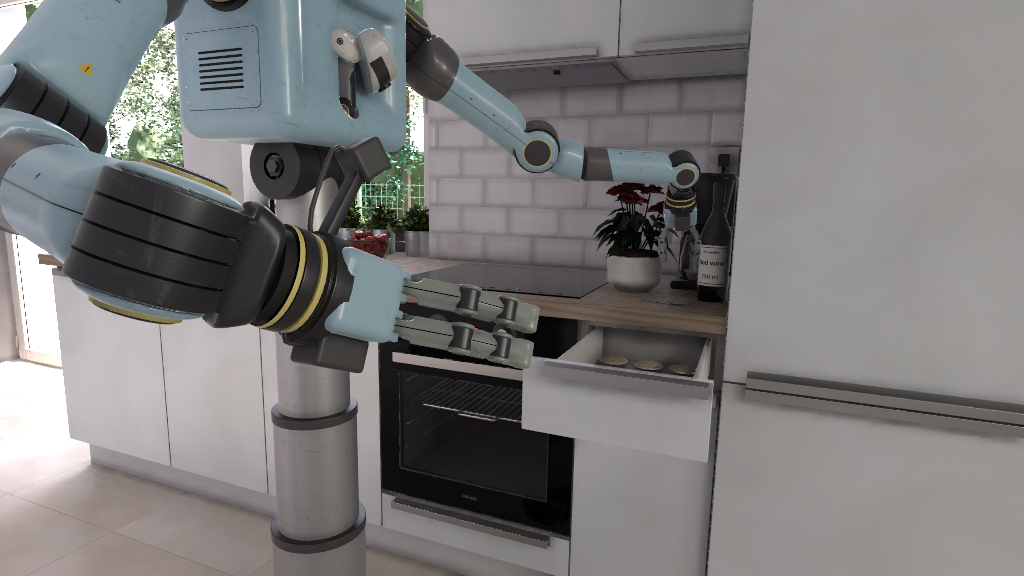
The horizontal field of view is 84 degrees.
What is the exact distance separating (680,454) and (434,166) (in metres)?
1.576

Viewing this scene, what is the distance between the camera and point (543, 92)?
202.0 centimetres

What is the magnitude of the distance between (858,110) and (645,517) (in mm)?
1028

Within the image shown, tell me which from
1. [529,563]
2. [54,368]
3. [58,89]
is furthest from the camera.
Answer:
[54,368]

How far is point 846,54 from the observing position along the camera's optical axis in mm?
1104

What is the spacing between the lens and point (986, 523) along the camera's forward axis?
1.121m

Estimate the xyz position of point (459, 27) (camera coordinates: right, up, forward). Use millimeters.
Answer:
(-161, 801, 1755)

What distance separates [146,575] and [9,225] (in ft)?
5.924

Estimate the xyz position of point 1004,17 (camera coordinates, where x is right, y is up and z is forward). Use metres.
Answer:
(0.868, 0.477, 1.006)

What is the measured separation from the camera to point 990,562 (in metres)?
1.128

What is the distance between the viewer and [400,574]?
1.741 meters

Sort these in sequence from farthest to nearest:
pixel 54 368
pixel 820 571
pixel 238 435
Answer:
pixel 54 368, pixel 238 435, pixel 820 571

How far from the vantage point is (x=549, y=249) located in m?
2.093

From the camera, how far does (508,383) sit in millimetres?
1522

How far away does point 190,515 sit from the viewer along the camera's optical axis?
2.036 m

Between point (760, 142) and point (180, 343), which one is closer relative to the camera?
point (760, 142)

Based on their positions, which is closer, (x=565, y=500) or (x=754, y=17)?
(x=754, y=17)

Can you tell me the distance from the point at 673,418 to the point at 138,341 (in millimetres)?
1983

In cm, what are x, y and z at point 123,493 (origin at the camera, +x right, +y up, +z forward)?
(-148.0, -78.3, 217.4)

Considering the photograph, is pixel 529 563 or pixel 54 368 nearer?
pixel 529 563

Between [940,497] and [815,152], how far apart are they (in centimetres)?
73.6

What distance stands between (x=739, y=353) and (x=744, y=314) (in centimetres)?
8.8

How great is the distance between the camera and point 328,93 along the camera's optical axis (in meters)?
0.844
